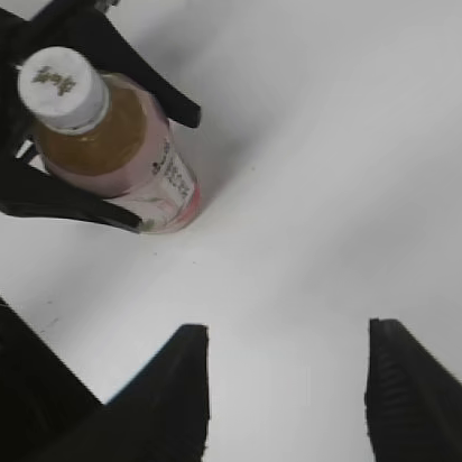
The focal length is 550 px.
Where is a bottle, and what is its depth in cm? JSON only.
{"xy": [103, 135], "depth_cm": 23.7}
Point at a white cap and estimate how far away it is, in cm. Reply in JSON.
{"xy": [63, 90], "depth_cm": 20.9}
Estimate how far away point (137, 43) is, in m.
0.446
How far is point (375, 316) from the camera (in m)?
0.423
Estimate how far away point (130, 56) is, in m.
0.274
